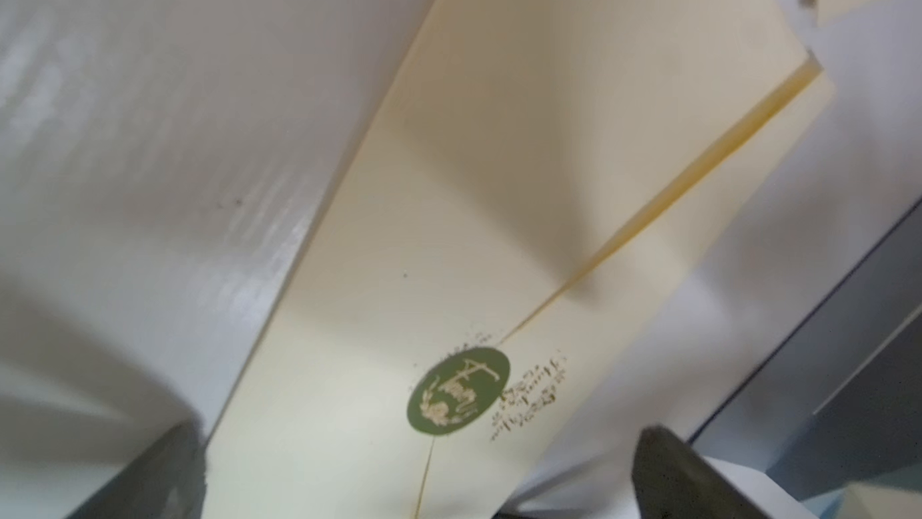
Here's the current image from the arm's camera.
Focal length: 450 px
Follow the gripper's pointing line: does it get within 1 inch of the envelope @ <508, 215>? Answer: no
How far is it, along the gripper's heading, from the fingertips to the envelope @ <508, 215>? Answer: 3.1 centimetres
